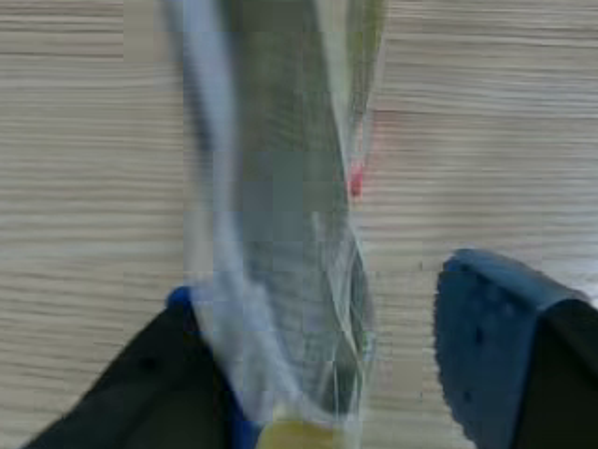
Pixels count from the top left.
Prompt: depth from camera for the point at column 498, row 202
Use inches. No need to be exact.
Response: 8 inches

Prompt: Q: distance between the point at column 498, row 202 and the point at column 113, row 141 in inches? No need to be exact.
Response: 5 inches

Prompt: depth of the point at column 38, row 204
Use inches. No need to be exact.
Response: 9 inches

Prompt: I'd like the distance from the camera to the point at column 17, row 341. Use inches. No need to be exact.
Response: 8 inches

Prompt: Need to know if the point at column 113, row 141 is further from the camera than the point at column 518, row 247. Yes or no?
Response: yes

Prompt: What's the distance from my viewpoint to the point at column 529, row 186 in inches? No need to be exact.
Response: 9 inches

